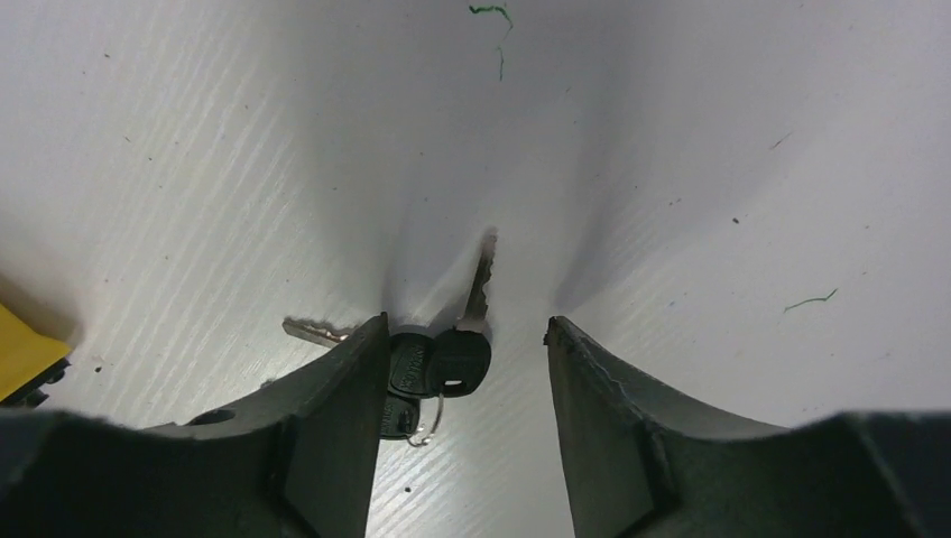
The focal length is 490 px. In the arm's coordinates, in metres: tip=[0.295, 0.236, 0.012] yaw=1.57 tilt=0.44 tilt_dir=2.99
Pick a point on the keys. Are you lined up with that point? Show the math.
Keys: pixel (433, 370)
Spot straight below the gripper: (466, 316)
Gap right in the image: about -0.011 m
Gap up in the image: about -0.017 m
Image right, in the arm's axes = (cos(yaw), sin(yaw)) = (cos(1.57), sin(1.57)) = (0.001, 1.000)
Image up, in the arm's axes = (-sin(yaw), cos(yaw)) = (-1.000, 0.001)
Move = gap right * image right + gap up * image up = -0.011 * (0.001, 1.000) + (-0.017) * (-1.000, 0.001) = (0.017, -0.011) m
New position = tip + move = (0.295, 0.236) + (0.017, -0.011) = (0.312, 0.225) m
Distance to move = sqrt(0.017^2 + (-0.011)^2) = 0.02025 m
Lined up (within 0.02 m)? 0.02025 >= 0.02, so no
